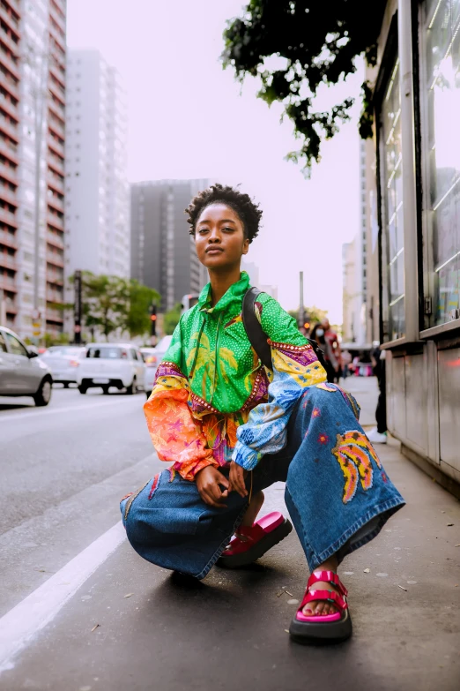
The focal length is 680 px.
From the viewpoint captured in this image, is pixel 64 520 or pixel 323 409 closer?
pixel 323 409

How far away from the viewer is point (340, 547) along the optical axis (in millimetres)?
2240

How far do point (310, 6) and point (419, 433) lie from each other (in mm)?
4341

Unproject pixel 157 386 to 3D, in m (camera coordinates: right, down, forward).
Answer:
(-0.29, 0.17, 2.76)

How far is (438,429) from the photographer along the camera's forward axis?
4.40 m

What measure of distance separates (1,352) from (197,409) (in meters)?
11.1

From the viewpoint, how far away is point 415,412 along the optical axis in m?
5.29

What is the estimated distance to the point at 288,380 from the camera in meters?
2.48

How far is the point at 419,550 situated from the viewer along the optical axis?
3283mm

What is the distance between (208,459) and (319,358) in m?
0.63

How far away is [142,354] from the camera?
25031 millimetres

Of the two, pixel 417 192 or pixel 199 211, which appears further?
pixel 417 192

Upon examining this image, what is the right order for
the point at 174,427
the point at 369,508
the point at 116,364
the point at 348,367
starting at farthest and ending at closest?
the point at 348,367
the point at 116,364
the point at 174,427
the point at 369,508

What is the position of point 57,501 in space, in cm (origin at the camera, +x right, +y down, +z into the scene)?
(-124, 113, 492)

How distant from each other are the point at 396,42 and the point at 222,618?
557 centimetres

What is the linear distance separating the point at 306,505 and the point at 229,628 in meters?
0.49

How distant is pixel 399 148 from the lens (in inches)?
248

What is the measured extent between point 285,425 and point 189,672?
850 millimetres

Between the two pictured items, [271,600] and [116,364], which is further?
[116,364]

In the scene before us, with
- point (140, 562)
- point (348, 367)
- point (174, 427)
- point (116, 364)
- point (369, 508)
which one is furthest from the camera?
point (348, 367)

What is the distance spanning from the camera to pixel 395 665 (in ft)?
6.54

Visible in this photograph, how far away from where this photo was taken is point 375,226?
8.07m

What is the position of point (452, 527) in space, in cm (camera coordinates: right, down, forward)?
(121, 99, 370)
